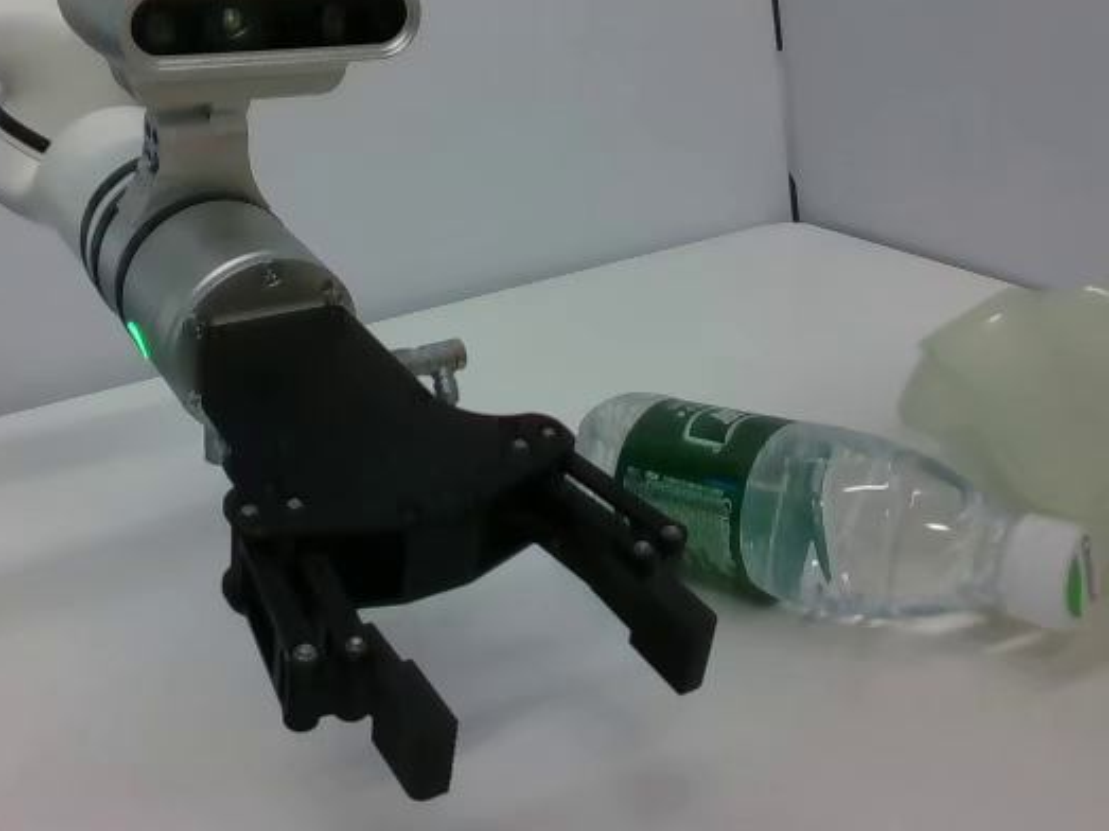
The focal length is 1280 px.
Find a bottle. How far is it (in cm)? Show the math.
Position in the image: (819, 518)
Edges: (818, 614), (851, 431)
Size in the image = √((851 - 818)² + (614 - 431)²) = 186 px
Physical size ≈ 6.0 cm
Depth = focal length × physical size / size in the image = 1280 × 6.0 / 186 = 41.3 cm
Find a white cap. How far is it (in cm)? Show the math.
Position in the image: (1046, 564)
Edges: (1037, 623), (1063, 520)
Size in the image = √((1063 - 1037)² + (623 - 520)²) = 106 px
Physical size ≈ 3.0 cm
Depth = focal length × physical size / size in the image = 1280 × 3.0 / 106 = 36.2 cm
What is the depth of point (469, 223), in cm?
86.3
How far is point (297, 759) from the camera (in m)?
0.405
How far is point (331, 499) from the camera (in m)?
0.304
